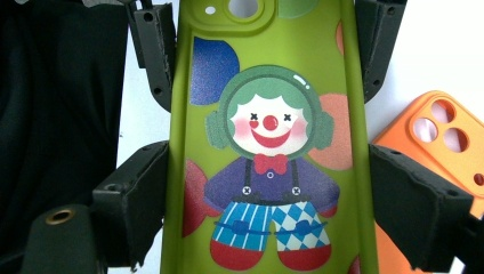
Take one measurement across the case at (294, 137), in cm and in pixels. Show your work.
Real size ~ 6.5 cm
Opposite edges: (170, 137), (365, 137)
Apparent size = 365 - 170 = 195 px
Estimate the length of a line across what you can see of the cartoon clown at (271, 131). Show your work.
Real size ~ 5.6 cm
Opposite edges: (271, 66), (271, 235)
Apparent size = 235 - 66 = 169 px
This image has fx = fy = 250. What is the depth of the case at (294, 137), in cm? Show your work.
Distance from the camera = focal length * real size / apparent size = 250 * 6.5 / 195 = 8.3 cm
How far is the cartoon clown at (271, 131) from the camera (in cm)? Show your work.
Distance from the camera = focal length * real size / apparent size = 250 * 5.6 / 169 = 8.3 cm
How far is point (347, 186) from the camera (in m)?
0.080
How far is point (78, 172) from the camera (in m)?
0.244
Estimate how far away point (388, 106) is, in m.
0.182
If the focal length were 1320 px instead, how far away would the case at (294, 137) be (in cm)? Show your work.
Distance from the camera = focal length * real size / apparent size = 1320 * 6.5 / 195 = 44.0 cm
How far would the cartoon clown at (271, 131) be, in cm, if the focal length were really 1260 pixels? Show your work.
Distance from the camera = focal length * real size / apparent size = 1260 * 5.6 / 169 = 41.8 cm
